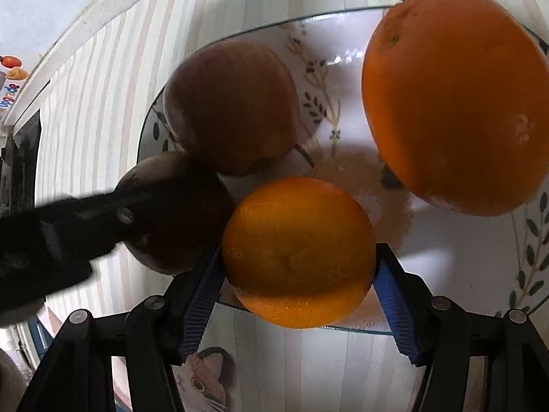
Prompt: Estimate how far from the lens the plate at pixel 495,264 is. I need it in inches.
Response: 4.2 in.

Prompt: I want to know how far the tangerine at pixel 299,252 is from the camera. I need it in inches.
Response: 3.6 in.

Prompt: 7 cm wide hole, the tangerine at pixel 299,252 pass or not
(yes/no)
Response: Yes.

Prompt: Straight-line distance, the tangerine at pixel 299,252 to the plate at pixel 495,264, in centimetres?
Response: 9.8 cm.

